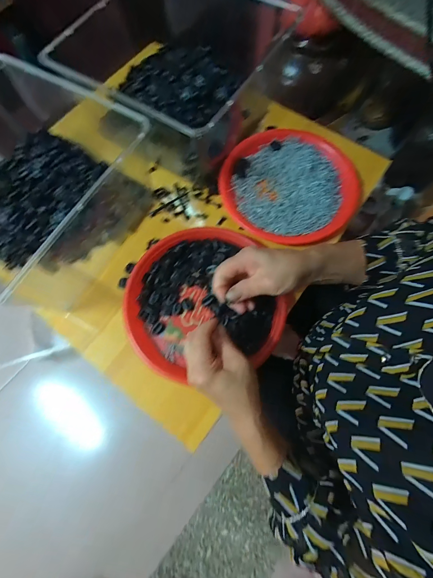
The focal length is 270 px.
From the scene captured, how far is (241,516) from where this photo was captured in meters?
0.764

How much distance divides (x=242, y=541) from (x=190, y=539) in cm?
14.7

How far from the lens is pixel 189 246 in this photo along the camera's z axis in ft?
1.414

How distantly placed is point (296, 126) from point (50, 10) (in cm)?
96.5

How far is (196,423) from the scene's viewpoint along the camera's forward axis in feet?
1.178

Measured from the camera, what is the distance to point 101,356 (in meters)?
0.405

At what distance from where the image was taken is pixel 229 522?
2.477 feet

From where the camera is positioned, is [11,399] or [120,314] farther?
[11,399]

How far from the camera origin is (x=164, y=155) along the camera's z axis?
0.488m

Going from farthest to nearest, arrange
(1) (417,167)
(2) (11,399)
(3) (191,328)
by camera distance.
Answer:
(2) (11,399)
(1) (417,167)
(3) (191,328)

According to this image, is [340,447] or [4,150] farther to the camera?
[4,150]

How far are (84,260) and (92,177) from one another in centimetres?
15.2

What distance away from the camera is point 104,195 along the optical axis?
1.505 feet

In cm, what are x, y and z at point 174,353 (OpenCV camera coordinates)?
(-6.2, 9.6, 39.7)

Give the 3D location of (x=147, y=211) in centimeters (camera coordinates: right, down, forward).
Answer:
(-11.9, -13.3, 46.3)

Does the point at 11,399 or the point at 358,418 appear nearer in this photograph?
the point at 358,418

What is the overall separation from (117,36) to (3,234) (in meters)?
0.605

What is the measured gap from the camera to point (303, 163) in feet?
1.547

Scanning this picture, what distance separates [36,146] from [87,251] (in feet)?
0.718

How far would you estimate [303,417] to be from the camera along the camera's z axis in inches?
15.36

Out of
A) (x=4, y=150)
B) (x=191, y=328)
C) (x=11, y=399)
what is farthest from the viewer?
(x=11, y=399)

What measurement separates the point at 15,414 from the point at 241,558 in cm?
125.8

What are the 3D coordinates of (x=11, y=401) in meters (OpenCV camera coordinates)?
(-1.073, 0.584, 1.400)
